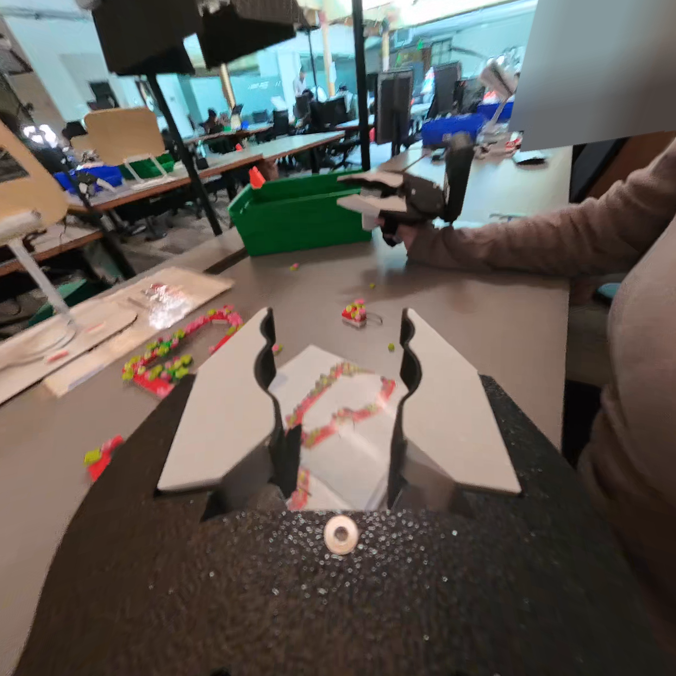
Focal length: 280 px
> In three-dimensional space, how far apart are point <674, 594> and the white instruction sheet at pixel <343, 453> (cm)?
24.0 centimetres
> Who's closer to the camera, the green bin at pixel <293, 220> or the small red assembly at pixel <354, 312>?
the small red assembly
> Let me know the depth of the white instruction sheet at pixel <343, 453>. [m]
0.245 metres
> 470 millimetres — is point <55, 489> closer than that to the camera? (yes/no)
yes
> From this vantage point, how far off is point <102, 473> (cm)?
6.3 centimetres
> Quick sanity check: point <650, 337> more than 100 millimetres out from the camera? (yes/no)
yes
